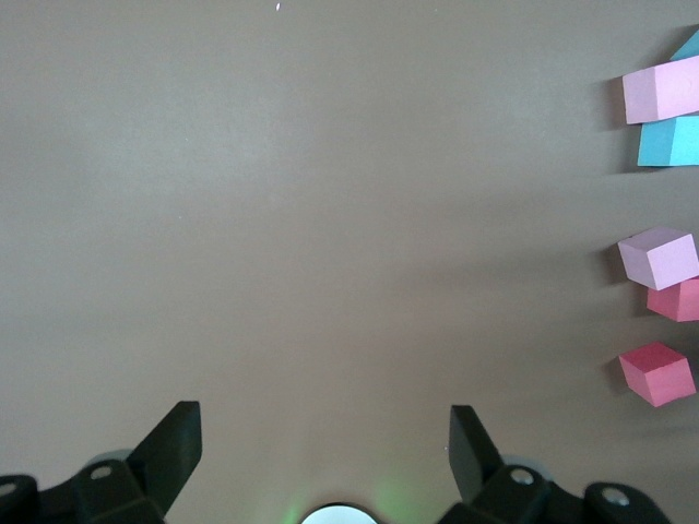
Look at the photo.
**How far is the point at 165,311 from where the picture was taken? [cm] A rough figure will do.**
63 cm

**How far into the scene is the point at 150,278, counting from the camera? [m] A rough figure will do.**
0.62 m

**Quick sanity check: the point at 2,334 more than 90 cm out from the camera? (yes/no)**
No

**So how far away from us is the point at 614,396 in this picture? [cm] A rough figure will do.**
66 cm

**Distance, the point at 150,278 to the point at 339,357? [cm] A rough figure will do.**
30 cm

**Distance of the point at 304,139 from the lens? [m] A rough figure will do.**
0.57 m

